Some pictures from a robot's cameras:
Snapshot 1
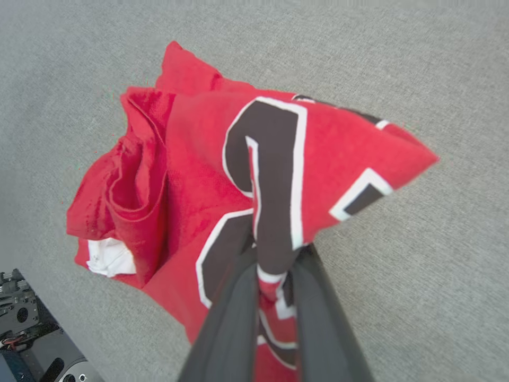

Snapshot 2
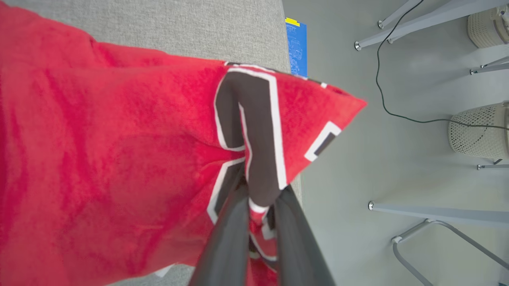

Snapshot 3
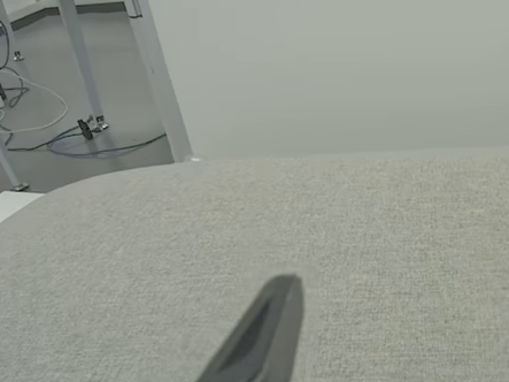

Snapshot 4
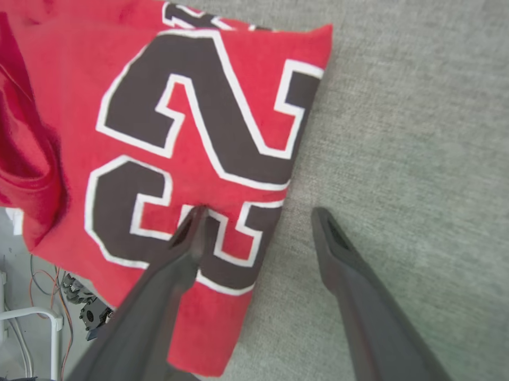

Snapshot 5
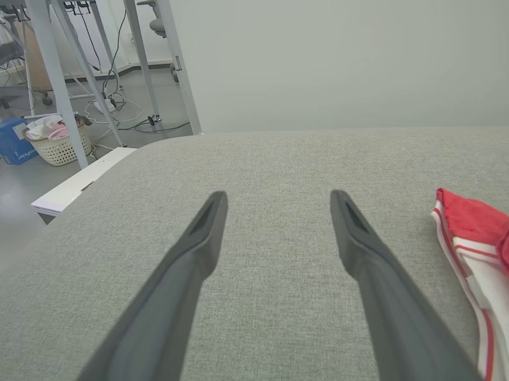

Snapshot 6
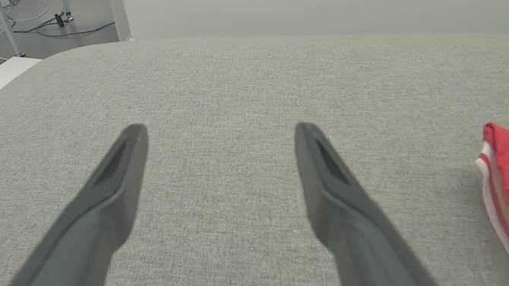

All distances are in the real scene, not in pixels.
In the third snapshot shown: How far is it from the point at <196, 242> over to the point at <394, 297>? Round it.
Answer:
Approx. 0.14 m.
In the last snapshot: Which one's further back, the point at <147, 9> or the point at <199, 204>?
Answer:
The point at <147, 9>.
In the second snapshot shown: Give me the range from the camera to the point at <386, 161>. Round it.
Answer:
Approx. 1.00 m.
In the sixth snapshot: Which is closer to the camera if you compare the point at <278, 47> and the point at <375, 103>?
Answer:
The point at <375, 103>.
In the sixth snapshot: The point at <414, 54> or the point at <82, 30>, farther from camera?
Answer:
The point at <82, 30>.
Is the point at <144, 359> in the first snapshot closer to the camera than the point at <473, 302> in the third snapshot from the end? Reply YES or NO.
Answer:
NO.
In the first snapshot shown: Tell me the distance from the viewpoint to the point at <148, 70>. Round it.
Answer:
Approx. 0.25 m.
